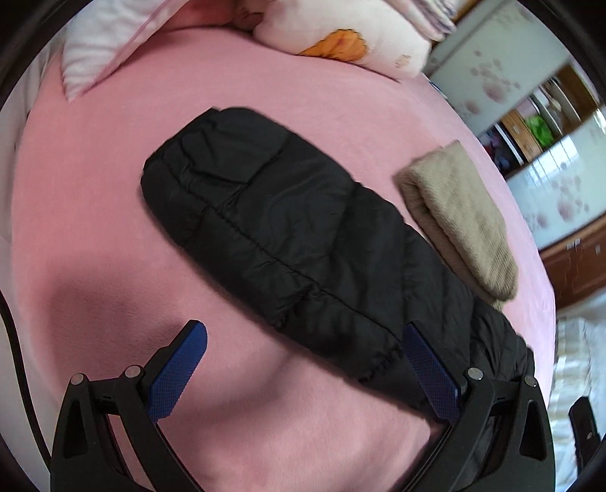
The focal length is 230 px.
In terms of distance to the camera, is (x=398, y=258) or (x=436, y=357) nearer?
(x=436, y=357)

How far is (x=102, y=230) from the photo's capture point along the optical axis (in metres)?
0.127

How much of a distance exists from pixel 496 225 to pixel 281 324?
1.296 feet

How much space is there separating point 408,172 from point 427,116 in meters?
0.494

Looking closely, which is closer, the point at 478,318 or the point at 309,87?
the point at 478,318

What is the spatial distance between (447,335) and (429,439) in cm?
12.2

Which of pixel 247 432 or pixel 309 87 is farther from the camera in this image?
pixel 309 87

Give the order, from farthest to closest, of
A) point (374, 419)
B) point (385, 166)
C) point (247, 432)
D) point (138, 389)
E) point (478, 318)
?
1. point (385, 166)
2. point (478, 318)
3. point (374, 419)
4. point (247, 432)
5. point (138, 389)

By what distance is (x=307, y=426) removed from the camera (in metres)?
0.133

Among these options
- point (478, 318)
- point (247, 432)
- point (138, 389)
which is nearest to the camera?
point (138, 389)

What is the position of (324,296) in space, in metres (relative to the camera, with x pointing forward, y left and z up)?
(0.141, -0.014, -0.023)

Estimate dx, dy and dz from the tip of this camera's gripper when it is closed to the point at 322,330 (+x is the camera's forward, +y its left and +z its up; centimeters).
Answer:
(0.8, -1.2, -0.9)

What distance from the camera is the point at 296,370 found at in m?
0.146

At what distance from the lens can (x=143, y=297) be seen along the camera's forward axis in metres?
0.126

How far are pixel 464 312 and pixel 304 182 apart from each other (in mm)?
204

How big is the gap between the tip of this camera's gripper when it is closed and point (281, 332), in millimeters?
26

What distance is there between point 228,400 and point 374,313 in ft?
0.358

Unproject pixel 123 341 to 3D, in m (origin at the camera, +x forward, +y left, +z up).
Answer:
(0.111, 0.114, -0.053)

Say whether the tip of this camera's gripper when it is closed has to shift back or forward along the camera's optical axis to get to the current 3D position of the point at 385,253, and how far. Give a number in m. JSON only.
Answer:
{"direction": "forward", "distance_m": 0.043}

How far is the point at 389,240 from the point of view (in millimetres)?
182

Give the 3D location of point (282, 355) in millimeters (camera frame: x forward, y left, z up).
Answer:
(147, 13, -65)

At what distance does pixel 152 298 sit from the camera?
0.128m

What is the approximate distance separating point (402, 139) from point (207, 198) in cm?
38.5

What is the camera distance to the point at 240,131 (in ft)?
0.549

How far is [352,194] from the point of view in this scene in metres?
0.191

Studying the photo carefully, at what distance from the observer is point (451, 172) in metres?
0.295

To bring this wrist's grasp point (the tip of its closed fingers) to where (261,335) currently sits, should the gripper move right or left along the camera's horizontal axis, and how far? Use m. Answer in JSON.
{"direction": "left", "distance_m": 0.027}
